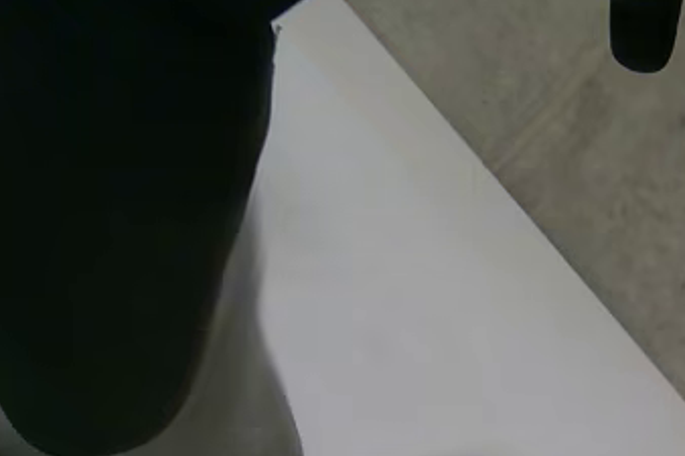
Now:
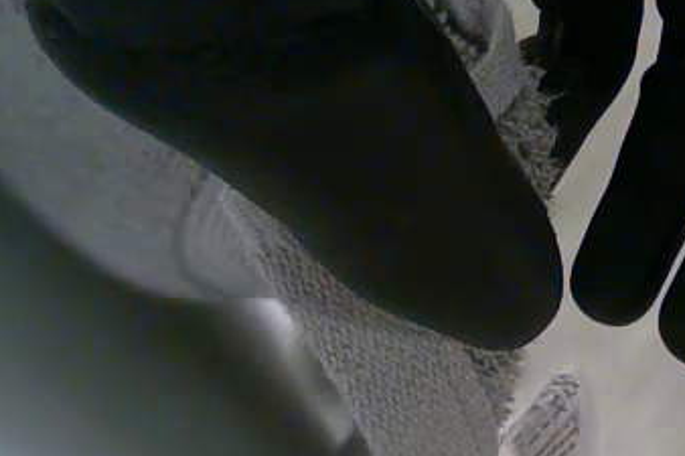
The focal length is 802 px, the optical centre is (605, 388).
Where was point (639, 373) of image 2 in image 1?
out of view
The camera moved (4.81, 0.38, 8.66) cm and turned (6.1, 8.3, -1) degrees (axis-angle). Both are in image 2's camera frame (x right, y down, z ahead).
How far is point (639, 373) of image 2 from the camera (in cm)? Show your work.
Same point in image 1: out of view, so can't triangulate
Depth ≈ 55.8 cm
